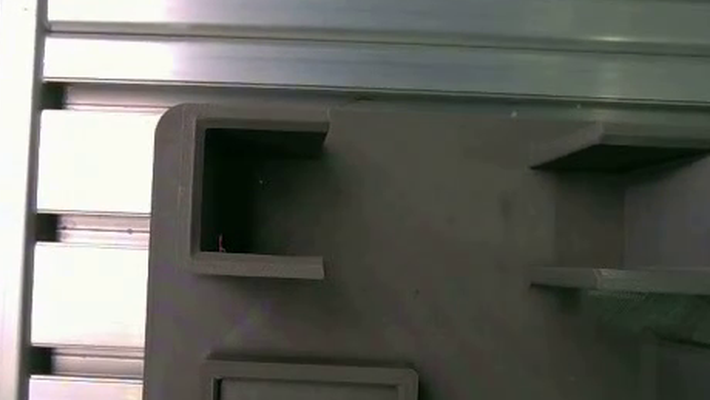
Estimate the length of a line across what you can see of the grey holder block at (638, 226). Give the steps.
Real size ~ 3.7 cm
Endpoints: (638, 127), (638, 291)
Apparent size = 291 - 127 = 164 px
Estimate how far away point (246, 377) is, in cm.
16.3
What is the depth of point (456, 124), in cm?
17.4
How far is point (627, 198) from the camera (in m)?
0.168
